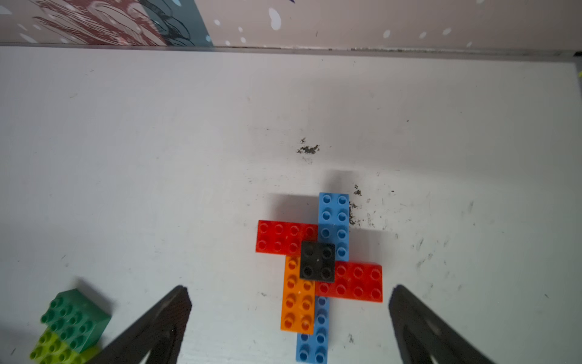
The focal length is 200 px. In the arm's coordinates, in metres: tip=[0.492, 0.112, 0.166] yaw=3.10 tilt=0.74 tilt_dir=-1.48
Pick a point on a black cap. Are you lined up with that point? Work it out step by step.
Black cap: at (317, 261)
Going straight down, the gripper lands at: (302, 269)
Gap right in the picture ≈ 0.014 m
Gap up in the picture ≈ 0.006 m
Picture right, in the arm's axes = (cos(yaw), sin(yaw)) = (cos(3.10), sin(3.10)) = (-0.999, 0.042)
Picture up, in the arm's axes = (-sin(yaw), cos(yaw)) = (-0.042, -0.999)
Move = gap right × picture right + gap up × picture up = 0.014 × (-0.999, 0.042) + 0.006 × (-0.042, -0.999) = (-0.014, -0.005) m
Goal = tip + move = (0.492, 0.112) + (-0.014, -0.005) = (0.478, 0.107) m
Distance to move = √((-0.014)² + (-0.005)²) = 0.015 m
Lined up (within 0.02 m)? 0.015 < 0.02, so yes
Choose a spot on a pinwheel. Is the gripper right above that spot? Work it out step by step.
Pinwheel: at (321, 285)
Going straight down, the gripper lands at: (302, 269)
Gap right in the picture ≈ 0.018 m
Gap up in the picture ≈ -0.015 m
Picture right, in the arm's axes = (cos(yaw), sin(yaw)) = (cos(3.10), sin(3.10)) = (-0.999, 0.042)
Picture up, in the arm's axes = (-sin(yaw), cos(yaw)) = (-0.042, -0.999)
Move = gap right × picture right + gap up × picture up = 0.018 × (-0.999, 0.042) + (-0.015) × (-0.042, -0.999) = (-0.017, 0.016) m
Goal = tip + move = (0.492, 0.112) + (-0.017, 0.016) = (0.475, 0.128) m
Distance to move = √((-0.017)² + 0.016²) = 0.023 m
Lined up (within 0.02 m)? 0.023 ≥ 0.02, so no
